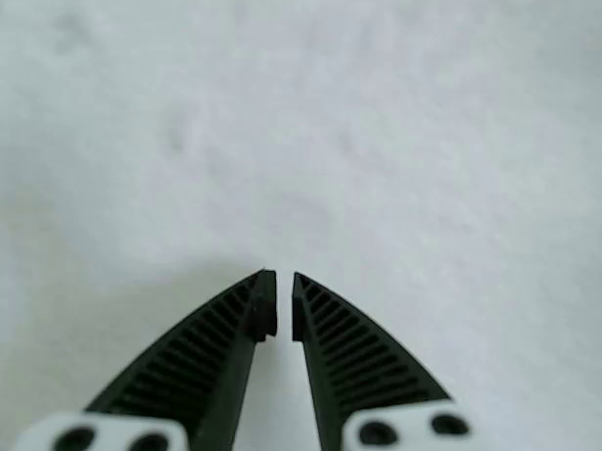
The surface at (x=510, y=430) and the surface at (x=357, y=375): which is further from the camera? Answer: the surface at (x=510, y=430)
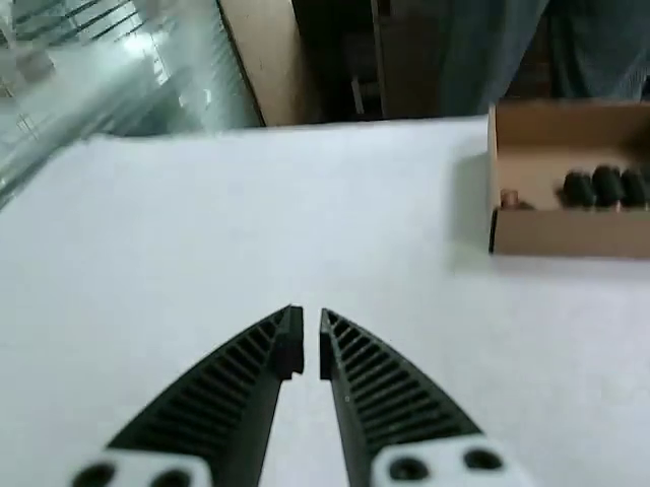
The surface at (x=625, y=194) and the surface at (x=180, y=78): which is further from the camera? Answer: the surface at (x=180, y=78)
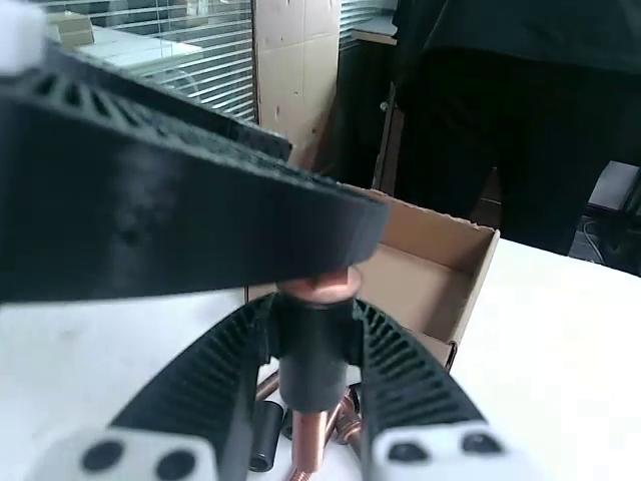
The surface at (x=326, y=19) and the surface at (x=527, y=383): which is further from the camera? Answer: the surface at (x=326, y=19)
